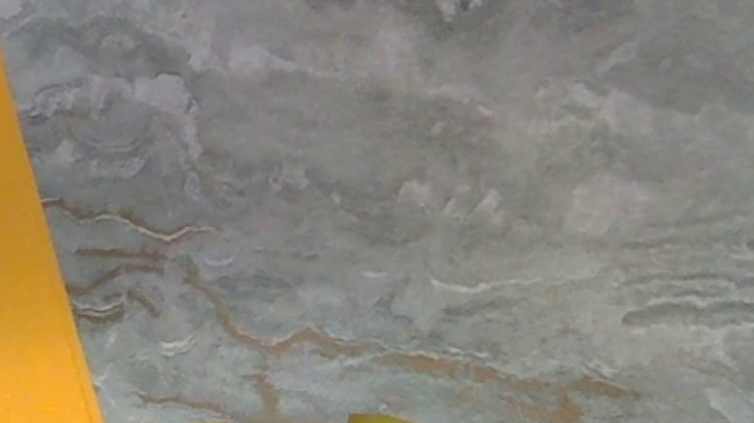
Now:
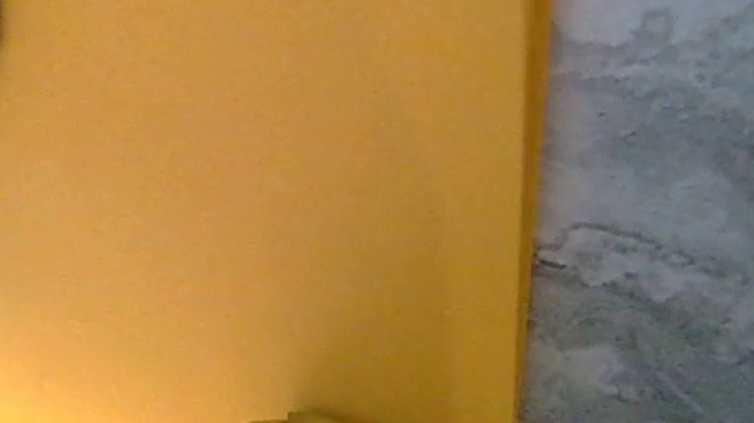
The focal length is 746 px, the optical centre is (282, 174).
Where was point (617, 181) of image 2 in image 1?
[39, 67]
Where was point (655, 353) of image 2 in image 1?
[78, 131]
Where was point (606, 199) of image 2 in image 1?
[39, 76]
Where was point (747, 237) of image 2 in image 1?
[80, 64]
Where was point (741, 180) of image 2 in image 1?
[70, 43]
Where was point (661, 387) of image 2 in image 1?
[85, 145]
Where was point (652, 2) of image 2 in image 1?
out of view
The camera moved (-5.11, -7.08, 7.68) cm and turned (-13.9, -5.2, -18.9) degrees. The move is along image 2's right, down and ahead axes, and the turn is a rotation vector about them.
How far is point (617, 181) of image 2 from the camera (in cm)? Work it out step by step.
In image 1: (39, 67)
Lens distortion: small
Corrected for the turn = (39, 67) rotated by (13.9, 5.2, 18.9) degrees = (176, -189)
Parallax in x = 176 - 617 = -441 px
Pixels from centre = 176 - 282 = -106 px
Depth = (focal length * move right - pixels from centre * move ahead) / parallax = (746 * (-5.11) - (-106) * 7.68) / (-441) = (-3812.06 - (-814.08)) / (-441) = -2997.98 / (-441) = 6.8 cm
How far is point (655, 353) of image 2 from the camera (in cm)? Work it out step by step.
In image 1: (78, 131)
Lens distortion: small
Corrected for the turn = (78, 131) rotated by (13.9, 5.2, 18.9) degrees = (195, -107)
Parallax in x = 195 - 655 = -460 px
Pixels from centre = 195 - 282 = -87 px
Depth = (focal length * move right - pixels from centre * move ahead) / parallax = (746 * (-5.11) - (-87) * 7.68) / (-460) = (-3812.06 - (-668.16)) / (-460) = -3143.9 / (-460) = 6.8 cm
